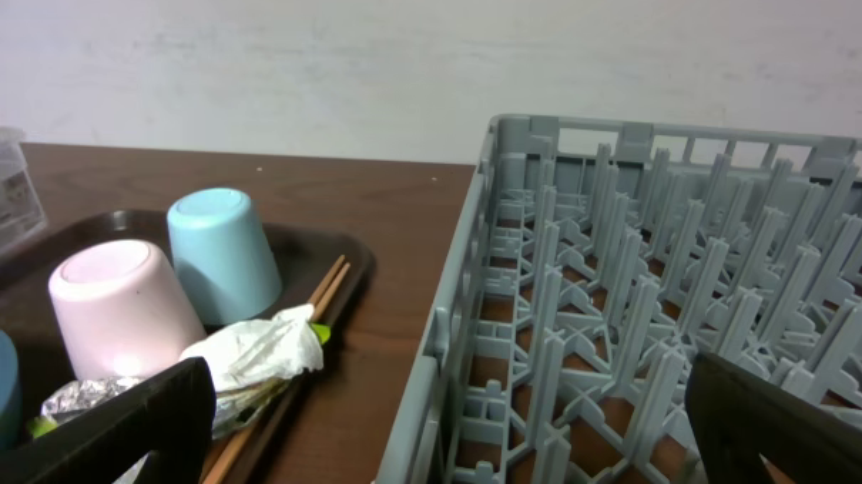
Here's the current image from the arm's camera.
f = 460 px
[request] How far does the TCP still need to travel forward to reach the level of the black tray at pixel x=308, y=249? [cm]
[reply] 30.9 centimeters
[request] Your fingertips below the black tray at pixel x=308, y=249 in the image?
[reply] yes
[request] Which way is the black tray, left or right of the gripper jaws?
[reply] left
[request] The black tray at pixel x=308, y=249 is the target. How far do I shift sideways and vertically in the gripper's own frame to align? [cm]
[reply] 13.5 centimeters left and 12.7 centimeters down
